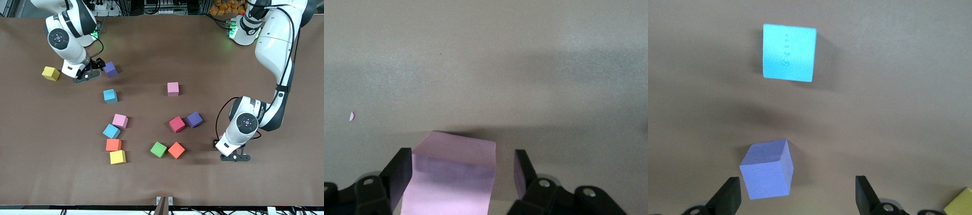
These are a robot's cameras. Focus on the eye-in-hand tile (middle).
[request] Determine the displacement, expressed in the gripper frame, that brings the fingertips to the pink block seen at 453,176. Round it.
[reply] 1 centimetre to the left; 0 centimetres down; 1 centimetre back
